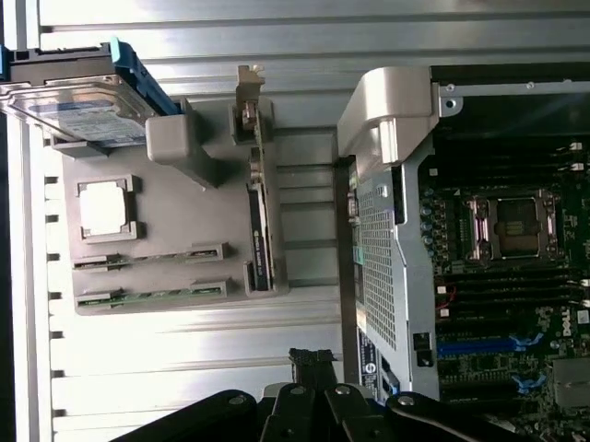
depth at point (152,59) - 15.0 in.
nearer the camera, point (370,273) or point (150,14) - Point (370,273).
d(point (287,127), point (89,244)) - 9.2 in.
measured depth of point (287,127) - 15.0 in.
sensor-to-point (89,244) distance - 14.2 in.
